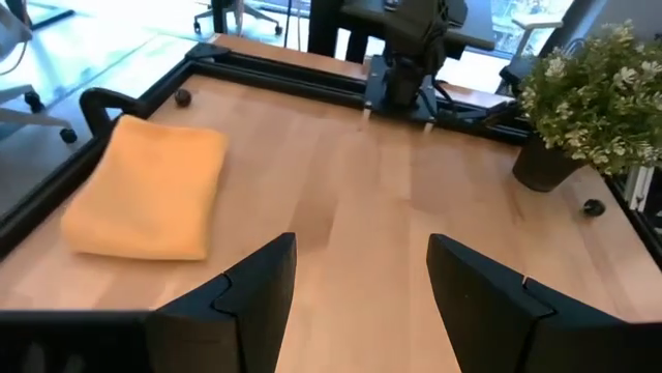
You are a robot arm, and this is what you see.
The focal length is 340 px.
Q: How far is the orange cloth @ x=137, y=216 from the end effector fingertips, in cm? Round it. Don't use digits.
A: twenty-nine centimetres
